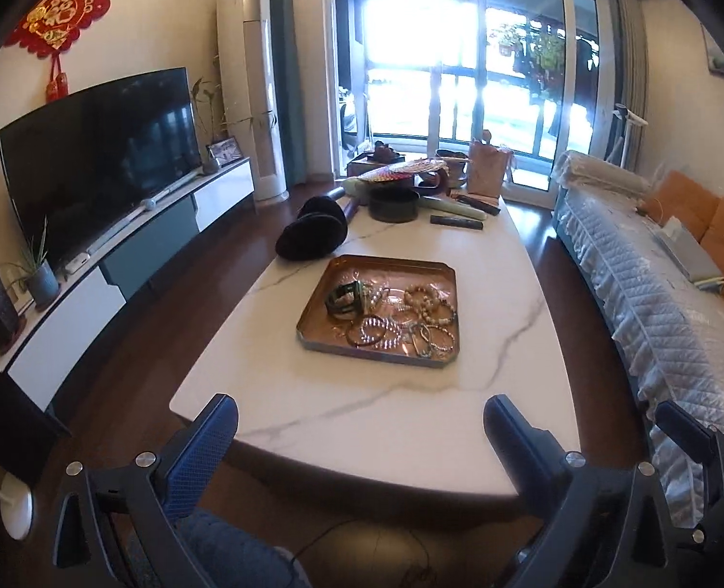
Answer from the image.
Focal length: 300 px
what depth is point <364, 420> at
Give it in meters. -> About 0.350 m from the camera.
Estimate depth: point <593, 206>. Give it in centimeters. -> 107.6 cm or so.
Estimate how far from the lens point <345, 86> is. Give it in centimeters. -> Roughly 246.0 cm.
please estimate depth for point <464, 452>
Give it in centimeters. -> 30.8 cm from the camera.
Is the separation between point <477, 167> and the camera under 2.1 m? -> yes
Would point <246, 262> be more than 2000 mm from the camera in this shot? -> no
